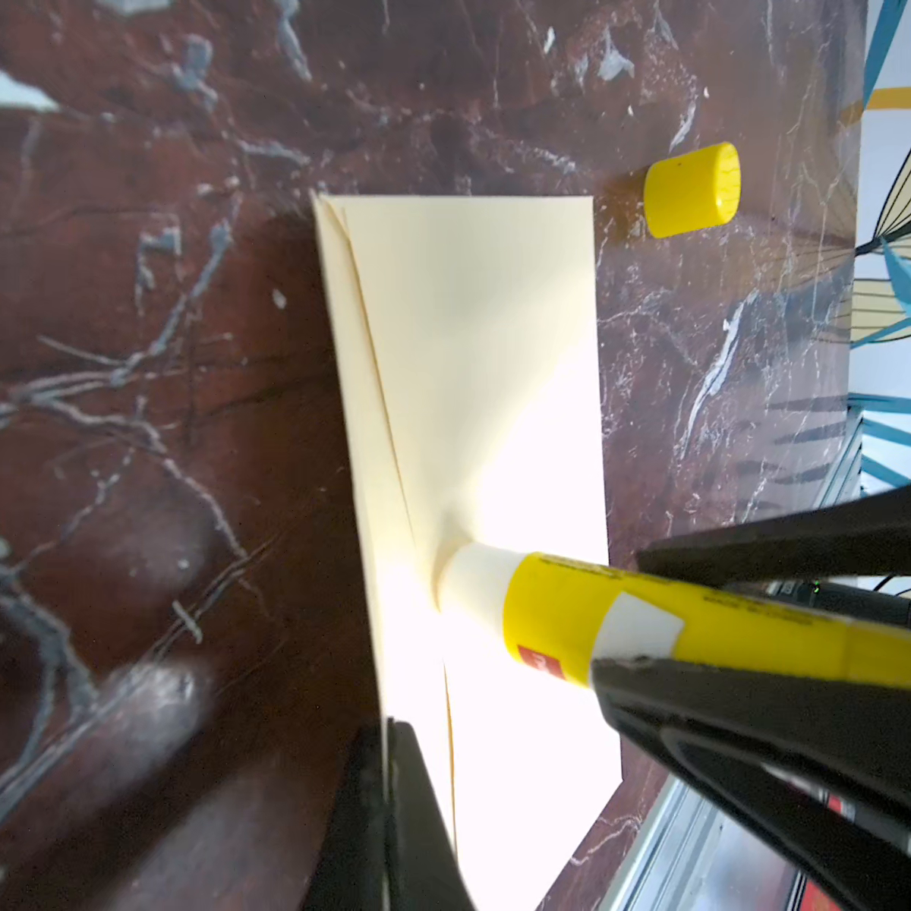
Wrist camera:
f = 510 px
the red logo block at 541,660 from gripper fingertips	38 millimeters
